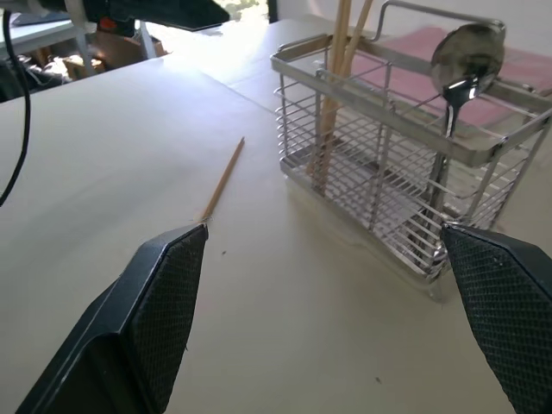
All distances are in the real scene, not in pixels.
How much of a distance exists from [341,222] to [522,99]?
17.3 cm

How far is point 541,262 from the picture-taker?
0.069m

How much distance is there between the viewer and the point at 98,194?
0.402 m

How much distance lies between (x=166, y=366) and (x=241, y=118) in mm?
474

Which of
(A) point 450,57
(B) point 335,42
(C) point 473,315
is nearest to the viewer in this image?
(C) point 473,315

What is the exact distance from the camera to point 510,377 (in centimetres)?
7.1

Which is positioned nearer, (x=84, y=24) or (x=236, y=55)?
(x=84, y=24)

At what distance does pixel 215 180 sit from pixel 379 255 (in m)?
0.206

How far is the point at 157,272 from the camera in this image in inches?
2.74

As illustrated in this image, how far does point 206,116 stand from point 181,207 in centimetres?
20.9

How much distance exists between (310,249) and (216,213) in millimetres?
111

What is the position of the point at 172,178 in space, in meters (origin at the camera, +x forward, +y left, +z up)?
(0.412, 0.120, 0.034)

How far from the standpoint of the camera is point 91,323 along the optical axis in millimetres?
59

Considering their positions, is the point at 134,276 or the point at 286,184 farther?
the point at 286,184

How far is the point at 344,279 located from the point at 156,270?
0.782 ft

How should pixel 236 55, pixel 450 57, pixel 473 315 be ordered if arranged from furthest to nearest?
pixel 236 55, pixel 450 57, pixel 473 315

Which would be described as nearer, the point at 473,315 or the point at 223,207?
the point at 473,315

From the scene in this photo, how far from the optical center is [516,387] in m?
0.069

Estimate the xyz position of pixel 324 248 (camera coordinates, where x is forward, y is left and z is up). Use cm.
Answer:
(31.3, -4.9, -3.9)

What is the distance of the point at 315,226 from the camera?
33.5 cm

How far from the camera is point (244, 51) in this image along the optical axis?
28.76 inches

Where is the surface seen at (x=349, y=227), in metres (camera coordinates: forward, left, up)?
(0.328, -0.075, -0.020)

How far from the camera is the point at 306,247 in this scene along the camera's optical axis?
0.316 metres
